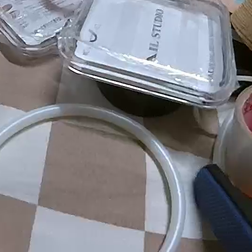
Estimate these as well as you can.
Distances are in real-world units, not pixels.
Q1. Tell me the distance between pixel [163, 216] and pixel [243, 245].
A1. 3.4 cm.

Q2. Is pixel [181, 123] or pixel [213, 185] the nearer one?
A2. Pixel [213, 185].

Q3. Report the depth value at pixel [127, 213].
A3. 10.3 cm.

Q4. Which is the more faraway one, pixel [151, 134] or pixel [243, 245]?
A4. Pixel [151, 134].

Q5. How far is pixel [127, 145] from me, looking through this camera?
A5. 11.8 cm.

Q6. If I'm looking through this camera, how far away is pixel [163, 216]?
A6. 10.4 cm.

